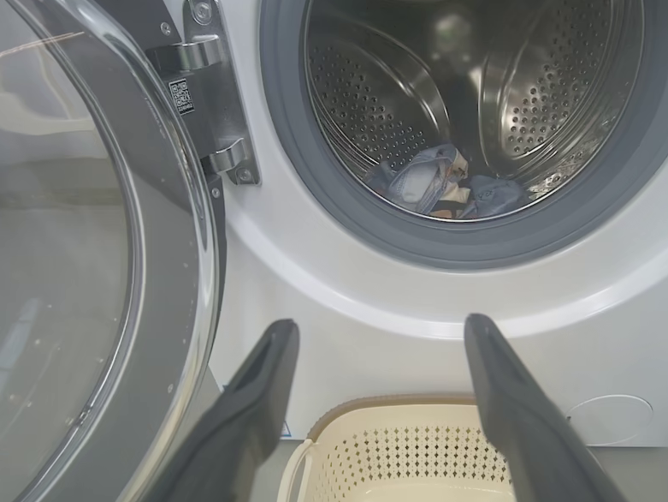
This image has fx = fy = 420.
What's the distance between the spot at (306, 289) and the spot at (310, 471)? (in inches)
7.5 in.

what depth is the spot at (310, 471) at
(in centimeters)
43.5 cm.

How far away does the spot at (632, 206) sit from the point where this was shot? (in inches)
12.8 in.

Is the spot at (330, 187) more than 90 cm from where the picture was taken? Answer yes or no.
No.

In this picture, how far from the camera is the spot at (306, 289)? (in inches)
16.5 in.

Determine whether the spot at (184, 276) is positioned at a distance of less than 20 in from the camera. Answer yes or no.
Yes.

